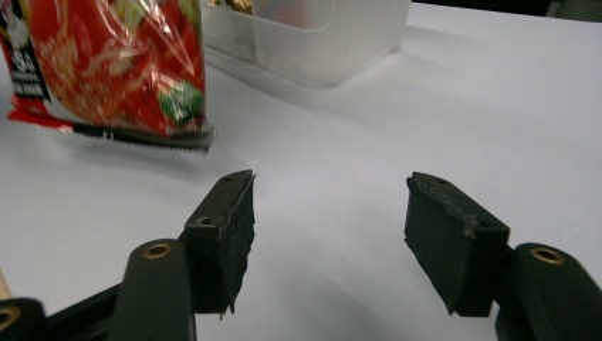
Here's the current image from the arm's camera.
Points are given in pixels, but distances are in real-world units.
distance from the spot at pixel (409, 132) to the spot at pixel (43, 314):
21 centimeters.
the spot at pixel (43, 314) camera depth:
5 centimeters.
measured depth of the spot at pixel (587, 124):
20 centimeters.
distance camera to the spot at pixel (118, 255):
16 centimeters.
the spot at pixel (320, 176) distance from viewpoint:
19 centimeters.
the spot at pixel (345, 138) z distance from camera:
22 centimeters.
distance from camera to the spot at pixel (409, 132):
21 centimeters.
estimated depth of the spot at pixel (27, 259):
17 centimeters.
